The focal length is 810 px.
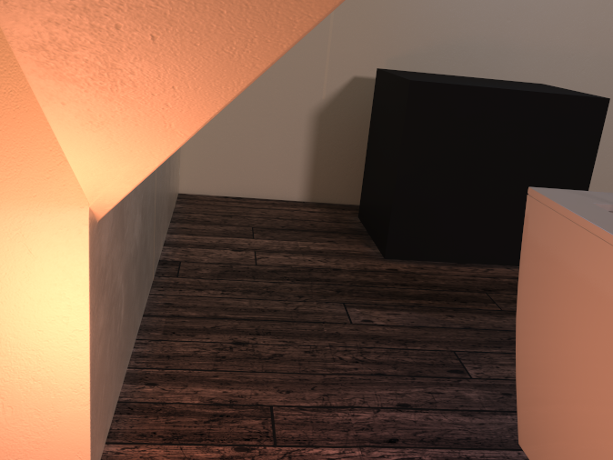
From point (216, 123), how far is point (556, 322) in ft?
10.2

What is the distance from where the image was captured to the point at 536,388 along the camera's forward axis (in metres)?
1.66

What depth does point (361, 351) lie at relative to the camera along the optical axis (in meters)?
2.48

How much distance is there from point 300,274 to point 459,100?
982 millimetres

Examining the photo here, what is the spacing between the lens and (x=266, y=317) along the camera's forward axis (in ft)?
8.89

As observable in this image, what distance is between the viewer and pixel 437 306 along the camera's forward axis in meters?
2.96

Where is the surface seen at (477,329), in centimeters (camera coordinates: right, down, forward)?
(59, 35, 276)

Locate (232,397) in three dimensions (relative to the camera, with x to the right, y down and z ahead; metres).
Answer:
(-0.20, 0.44, 2.11)

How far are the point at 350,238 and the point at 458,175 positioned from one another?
651 millimetres

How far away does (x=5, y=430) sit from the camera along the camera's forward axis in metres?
1.58

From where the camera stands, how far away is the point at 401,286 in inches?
125

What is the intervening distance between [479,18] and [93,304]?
3.40 m

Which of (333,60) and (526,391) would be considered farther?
(333,60)

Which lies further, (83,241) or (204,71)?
(83,241)

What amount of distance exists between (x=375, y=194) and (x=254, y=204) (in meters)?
0.81

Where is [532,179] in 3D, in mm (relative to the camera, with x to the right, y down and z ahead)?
(983, -219, 3495)

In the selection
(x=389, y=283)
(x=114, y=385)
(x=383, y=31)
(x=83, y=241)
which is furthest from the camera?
(x=383, y=31)

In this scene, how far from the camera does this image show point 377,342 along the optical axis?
257 cm

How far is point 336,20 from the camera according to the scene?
14.2 ft

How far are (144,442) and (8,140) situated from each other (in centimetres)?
79

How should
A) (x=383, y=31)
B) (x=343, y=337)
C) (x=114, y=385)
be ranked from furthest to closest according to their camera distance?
1. (x=383, y=31)
2. (x=343, y=337)
3. (x=114, y=385)

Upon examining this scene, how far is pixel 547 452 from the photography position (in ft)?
5.28
